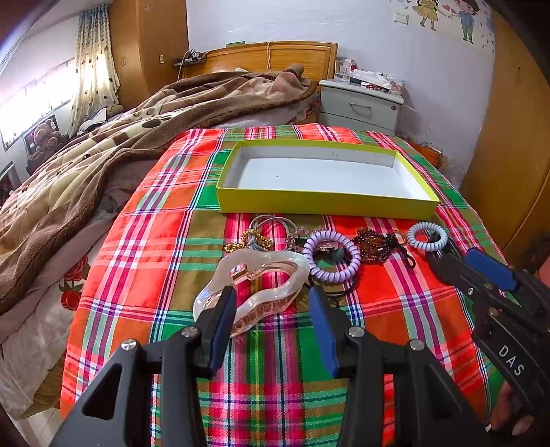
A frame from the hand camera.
<question>Which is more close to camera, the surface at x=339, y=241 or the surface at x=246, y=217?</question>
<answer>When the surface at x=339, y=241 and the surface at x=246, y=217 are compared by distance to the camera, the closer is the surface at x=339, y=241.</answer>
<question>Which is more close to camera, the surface at x=328, y=303 or the surface at x=257, y=242?</question>
<answer>When the surface at x=328, y=303 and the surface at x=257, y=242 are compared by distance to the camera, the closer is the surface at x=328, y=303.</answer>
<question>Which is more close to camera, the surface at x=155, y=92 or the surface at x=263, y=164?</question>
<answer>When the surface at x=155, y=92 and the surface at x=263, y=164 are compared by distance to the camera, the closer is the surface at x=263, y=164.</answer>
<question>How far away from the viewer does the surface at x=404, y=292 sit?</question>
<answer>The estimated depth of the surface at x=404, y=292 from the camera is 16.3 cm.</answer>
